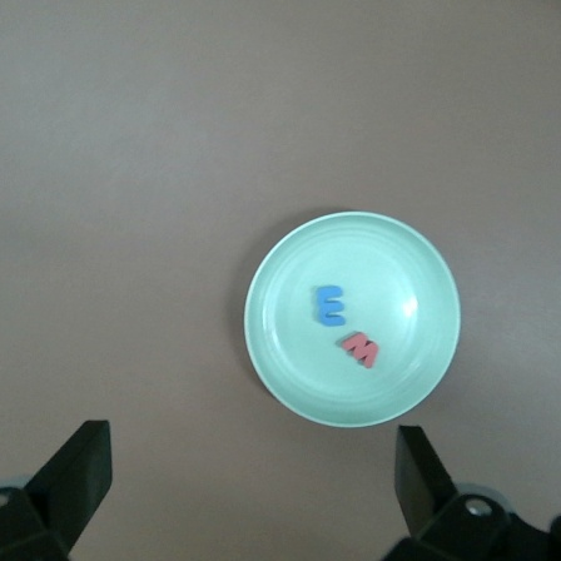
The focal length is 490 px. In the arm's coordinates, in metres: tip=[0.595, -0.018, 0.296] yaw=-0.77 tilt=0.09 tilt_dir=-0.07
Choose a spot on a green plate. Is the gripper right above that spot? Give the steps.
Green plate: pixel (293, 273)
Spot straight below the gripper: (253, 325)
Error right in the image ≈ 0.040 m
Error up in the image ≈ 0.045 m
Image right, in the arm's axes = (cos(yaw), sin(yaw)) = (cos(-0.77), sin(-0.77)) = (0.718, -0.696)
Image up, in the arm's axes = (-sin(yaw), cos(yaw)) = (0.696, 0.718)
Move = error right · image right + error up · image up = 0.040 · (0.718, -0.696) + 0.045 · (0.696, 0.718) = (0.060, 0.004) m
New position = tip + move = (0.595, -0.018) + (0.060, 0.004) = (0.655, -0.014) m
Distance to move = √(0.060² + 0.004²) = 0.060 m
Lined up (within 0.02 m)? 0.060 ≥ 0.02, so no
